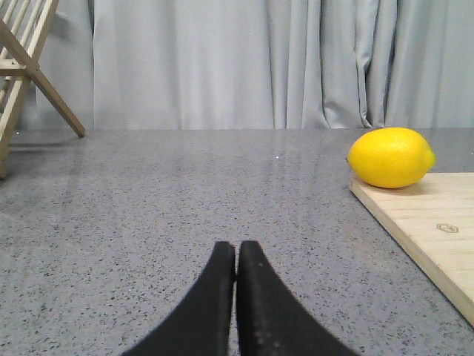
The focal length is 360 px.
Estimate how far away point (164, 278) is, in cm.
28.9
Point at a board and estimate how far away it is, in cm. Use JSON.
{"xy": [426, 215], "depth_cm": 35.0}
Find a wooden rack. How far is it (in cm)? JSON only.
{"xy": [24, 66], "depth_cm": 51.8}
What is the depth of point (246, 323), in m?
0.088
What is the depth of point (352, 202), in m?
0.420
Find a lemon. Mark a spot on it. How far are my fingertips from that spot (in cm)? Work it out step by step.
Where the fingertips would meet: pixel (236, 267), depth ~ 11.6 cm
Lemon: pixel (390, 157), depth ~ 38.0 cm
Ahead = object depth - fingertip depth = 38.0 - 11.6 = 26.4 cm
Right of the fingertips ~ 15.9 cm
Down from the fingertips ~ -3.9 cm
Total distance = sqrt(ahead**2 + right**2 + down**2) = sqrt(26.4**2 + 15.9**2 + (-3.9)**2) = 31.1 cm
